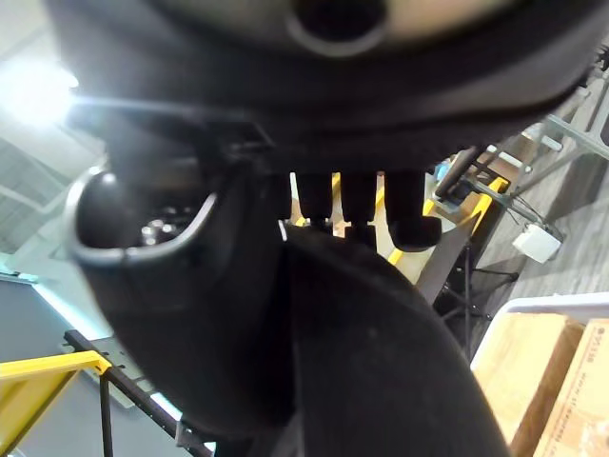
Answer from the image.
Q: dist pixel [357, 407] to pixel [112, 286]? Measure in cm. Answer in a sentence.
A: Between pixel [357, 407] and pixel [112, 286], the distance is 4.8 cm.
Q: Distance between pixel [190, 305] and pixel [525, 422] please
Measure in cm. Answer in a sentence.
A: Taking depth into account, pixel [190, 305] and pixel [525, 422] are 44.4 cm apart.
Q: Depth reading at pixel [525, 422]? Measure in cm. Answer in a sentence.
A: Measured from the camera, pixel [525, 422] is 33.7 cm away.
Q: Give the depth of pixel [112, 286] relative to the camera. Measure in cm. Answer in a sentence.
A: Pixel [112, 286] is at a depth of 5.2 cm.
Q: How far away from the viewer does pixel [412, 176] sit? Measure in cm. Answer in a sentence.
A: The distance between the lens and pixel [412, 176] is 11.0 cm.
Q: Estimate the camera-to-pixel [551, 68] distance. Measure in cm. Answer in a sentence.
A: Pixel [551, 68] sits 4.6 cm from the camera.
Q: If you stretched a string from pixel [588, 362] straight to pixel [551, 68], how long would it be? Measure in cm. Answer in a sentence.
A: The 3D distance between pixel [588, 362] and pixel [551, 68] comes to 41.6 cm.
